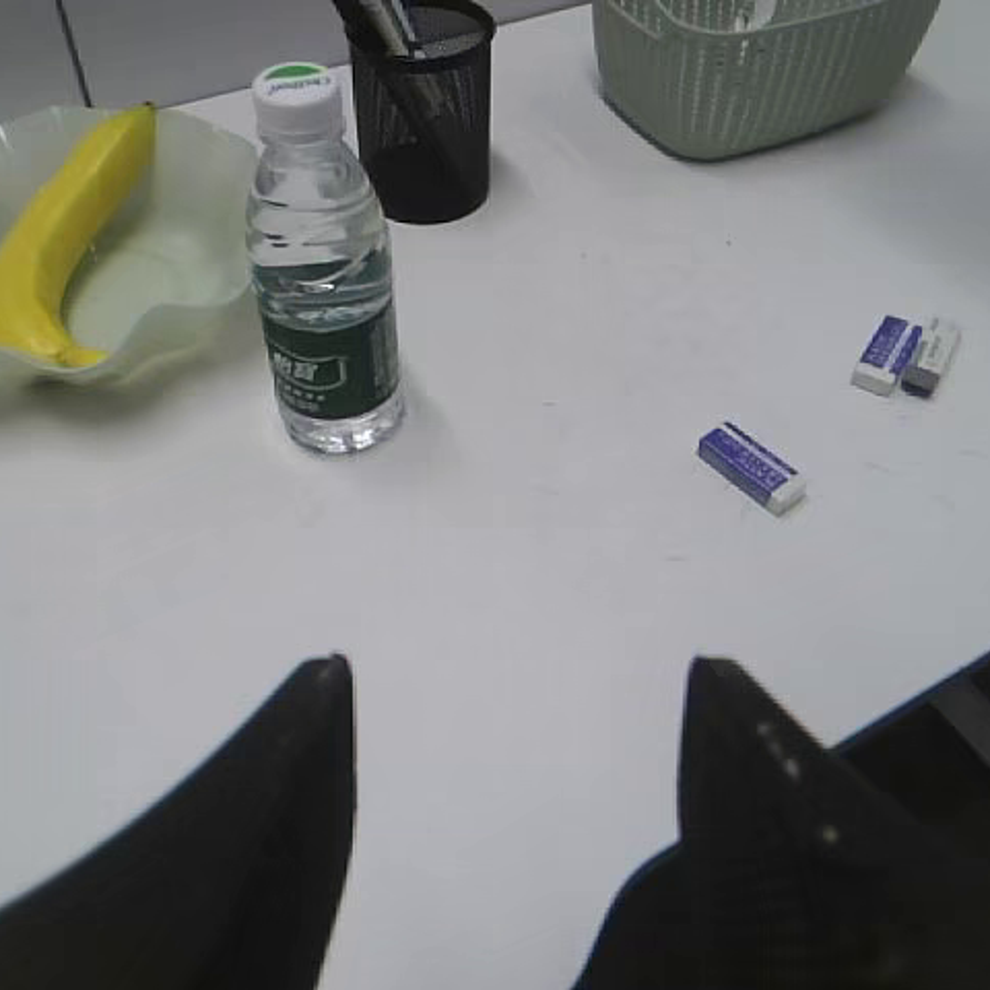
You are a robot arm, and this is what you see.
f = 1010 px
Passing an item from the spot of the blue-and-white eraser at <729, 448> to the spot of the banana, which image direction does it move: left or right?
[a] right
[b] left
b
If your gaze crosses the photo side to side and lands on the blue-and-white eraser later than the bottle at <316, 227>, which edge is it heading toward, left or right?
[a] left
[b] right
b
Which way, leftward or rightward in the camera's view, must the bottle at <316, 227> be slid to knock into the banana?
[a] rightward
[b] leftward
b
